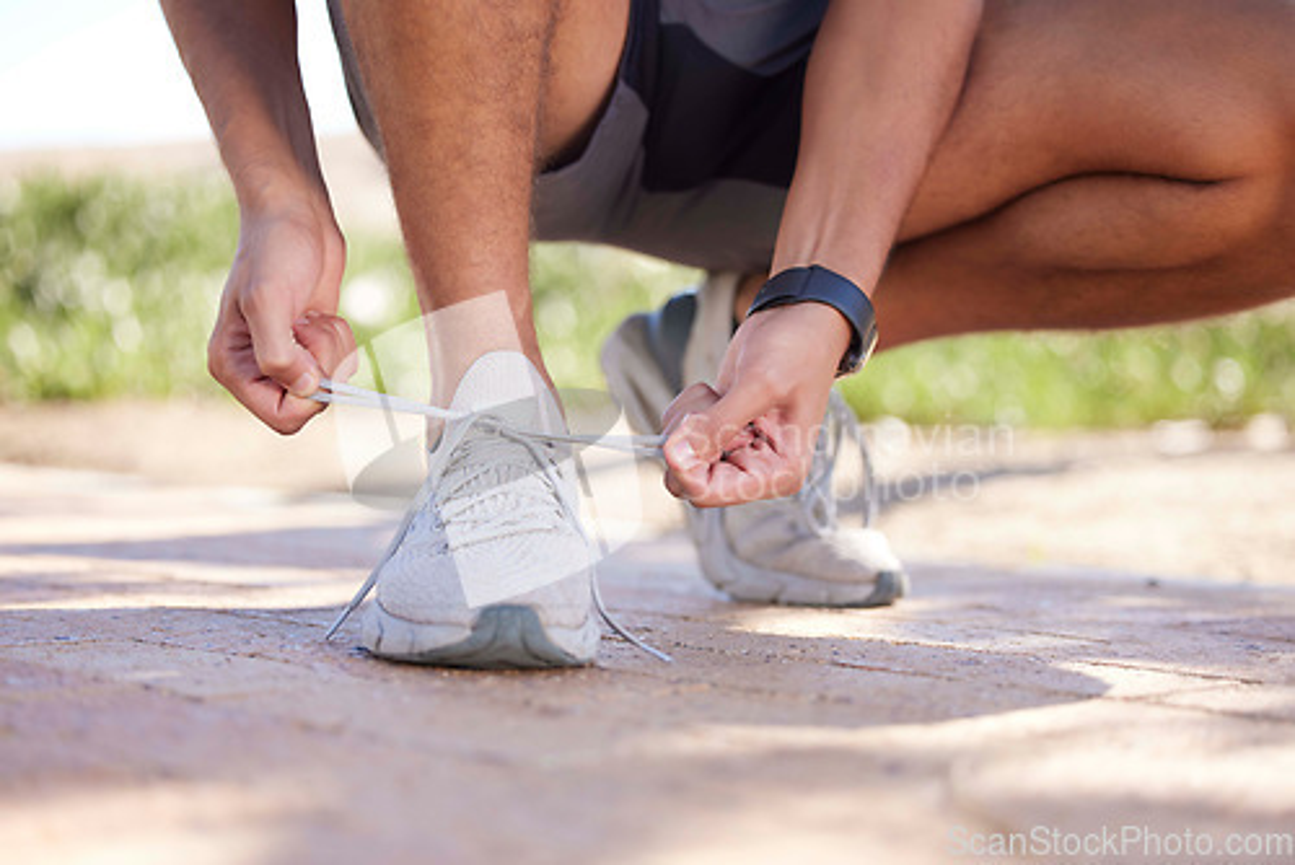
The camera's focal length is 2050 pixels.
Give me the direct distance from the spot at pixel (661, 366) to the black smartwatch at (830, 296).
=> My estimate is 28.4 centimetres.
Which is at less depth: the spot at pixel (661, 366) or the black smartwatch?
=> Pretty sure it's the black smartwatch.
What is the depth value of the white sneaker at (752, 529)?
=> 113.4 centimetres from the camera.
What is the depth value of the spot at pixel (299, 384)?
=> Around 86.4 centimetres.
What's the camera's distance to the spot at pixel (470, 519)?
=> Close to 86.6 centimetres.
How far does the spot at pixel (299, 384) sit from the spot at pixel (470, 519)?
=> Close to 9.1 centimetres.
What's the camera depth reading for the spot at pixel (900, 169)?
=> It's roughly 96.4 centimetres from the lens.
